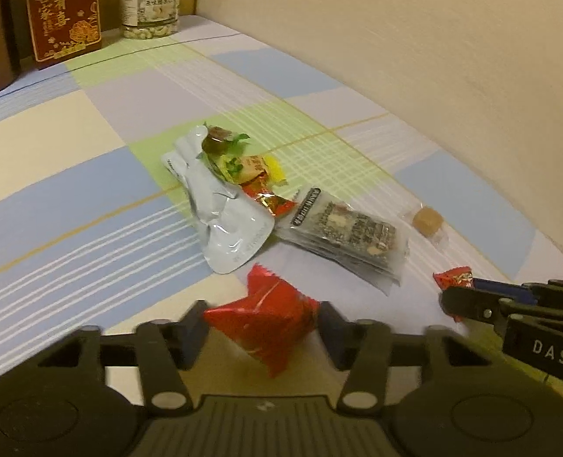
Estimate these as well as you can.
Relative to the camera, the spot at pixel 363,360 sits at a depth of 7.8 cm.
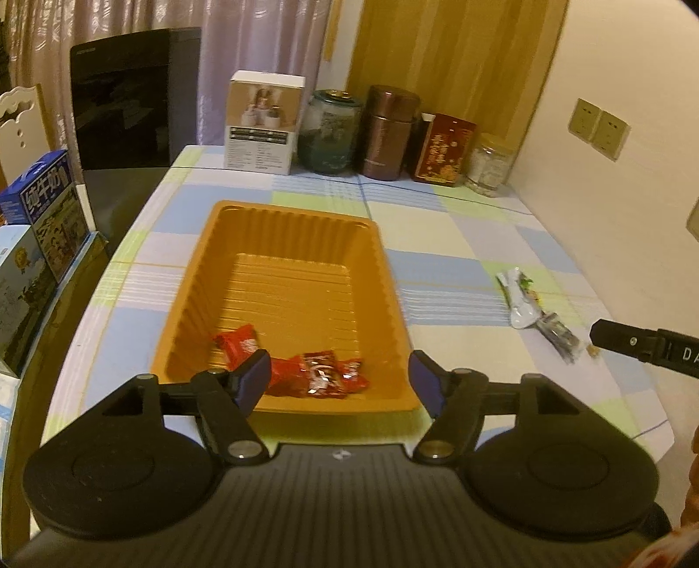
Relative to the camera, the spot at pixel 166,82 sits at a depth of 59.8 cm.
